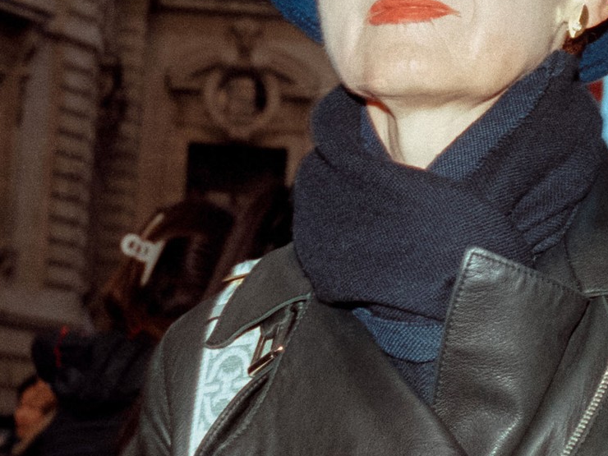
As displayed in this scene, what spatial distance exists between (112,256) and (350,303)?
23.4 meters

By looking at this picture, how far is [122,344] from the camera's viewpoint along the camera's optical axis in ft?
14.1

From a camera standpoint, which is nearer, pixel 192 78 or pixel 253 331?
pixel 253 331

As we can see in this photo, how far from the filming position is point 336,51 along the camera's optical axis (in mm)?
2265

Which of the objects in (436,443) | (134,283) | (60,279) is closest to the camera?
(436,443)

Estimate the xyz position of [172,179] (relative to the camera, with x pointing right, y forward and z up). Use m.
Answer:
(-2.28, 25.73, 0.85)

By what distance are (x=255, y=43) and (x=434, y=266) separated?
942 inches

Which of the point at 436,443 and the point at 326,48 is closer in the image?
the point at 436,443

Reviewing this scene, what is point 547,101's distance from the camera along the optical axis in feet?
7.11

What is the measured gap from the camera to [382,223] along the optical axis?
2.09 metres

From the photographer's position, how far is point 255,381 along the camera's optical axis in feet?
7.16

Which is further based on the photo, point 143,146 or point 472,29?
point 143,146

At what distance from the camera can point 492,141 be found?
2158 mm

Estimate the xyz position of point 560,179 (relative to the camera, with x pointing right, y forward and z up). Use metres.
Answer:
(0.38, 2.14, 0.07)

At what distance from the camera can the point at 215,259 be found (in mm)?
4360

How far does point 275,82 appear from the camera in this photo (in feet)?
84.1

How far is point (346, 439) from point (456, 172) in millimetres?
442

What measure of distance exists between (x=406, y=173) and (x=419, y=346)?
0.25 m

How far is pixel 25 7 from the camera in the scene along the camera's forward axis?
2093 cm

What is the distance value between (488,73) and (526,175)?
16 centimetres

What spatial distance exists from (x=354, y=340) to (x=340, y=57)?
449mm

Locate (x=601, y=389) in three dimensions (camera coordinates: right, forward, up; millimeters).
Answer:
(397, 1927, -215)

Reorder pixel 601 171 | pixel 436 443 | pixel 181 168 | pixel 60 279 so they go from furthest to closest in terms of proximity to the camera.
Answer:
pixel 181 168 > pixel 60 279 > pixel 601 171 > pixel 436 443
